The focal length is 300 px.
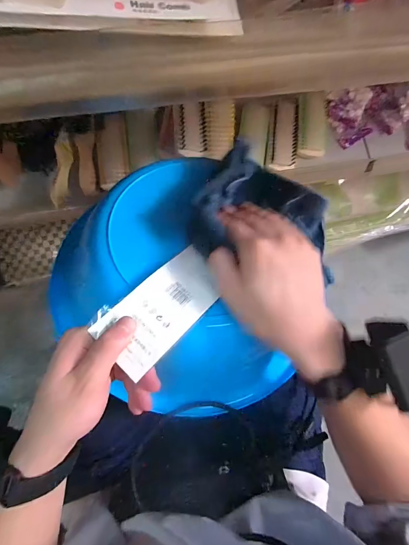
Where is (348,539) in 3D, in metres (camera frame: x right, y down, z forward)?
(0.123, 0.225, 0.266)

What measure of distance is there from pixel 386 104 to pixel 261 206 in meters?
0.46

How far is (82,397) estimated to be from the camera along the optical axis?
9.20 inches

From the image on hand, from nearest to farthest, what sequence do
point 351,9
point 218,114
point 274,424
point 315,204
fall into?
point 351,9 → point 315,204 → point 274,424 → point 218,114

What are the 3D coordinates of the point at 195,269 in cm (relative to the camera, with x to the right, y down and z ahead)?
(-0.9, -0.4, 29.3)

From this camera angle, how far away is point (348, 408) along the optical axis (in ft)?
0.87

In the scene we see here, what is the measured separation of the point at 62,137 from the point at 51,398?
41.3 cm

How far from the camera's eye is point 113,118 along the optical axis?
0.50 metres

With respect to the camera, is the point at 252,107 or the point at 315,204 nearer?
the point at 315,204

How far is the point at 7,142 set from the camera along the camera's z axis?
0.46m

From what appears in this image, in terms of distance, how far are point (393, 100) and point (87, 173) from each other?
595mm

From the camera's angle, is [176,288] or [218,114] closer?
[176,288]

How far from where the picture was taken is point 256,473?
375 millimetres

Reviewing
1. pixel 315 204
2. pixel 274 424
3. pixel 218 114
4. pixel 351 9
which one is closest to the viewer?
pixel 351 9

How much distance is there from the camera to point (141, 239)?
0.31m

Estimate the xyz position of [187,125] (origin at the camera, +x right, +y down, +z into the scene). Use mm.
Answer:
(-28, -242, 478)

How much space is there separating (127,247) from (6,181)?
0.34m

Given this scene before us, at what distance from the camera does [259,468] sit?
37.8 centimetres

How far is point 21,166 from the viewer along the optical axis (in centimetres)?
49.5

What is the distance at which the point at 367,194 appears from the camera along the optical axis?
0.90 meters

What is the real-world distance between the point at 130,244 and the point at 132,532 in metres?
0.28

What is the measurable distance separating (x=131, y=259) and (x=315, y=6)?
0.27 metres

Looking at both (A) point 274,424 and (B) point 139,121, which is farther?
(B) point 139,121
